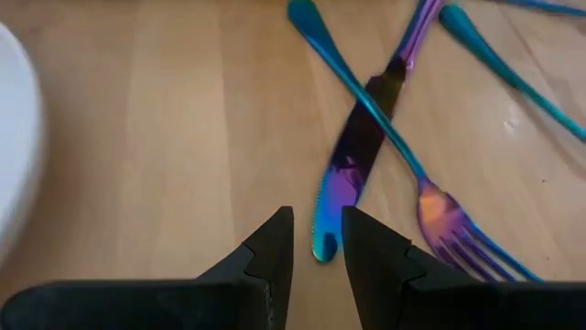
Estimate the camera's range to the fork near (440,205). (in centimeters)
13.4 centimeters.
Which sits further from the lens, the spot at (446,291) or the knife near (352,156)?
The knife near (352,156).
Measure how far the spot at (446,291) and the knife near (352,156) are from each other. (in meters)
0.096 meters.
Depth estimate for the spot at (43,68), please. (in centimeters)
14.7 centimeters.
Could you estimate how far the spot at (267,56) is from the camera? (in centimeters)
16.3 centimeters.
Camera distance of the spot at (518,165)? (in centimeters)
14.7 centimeters.
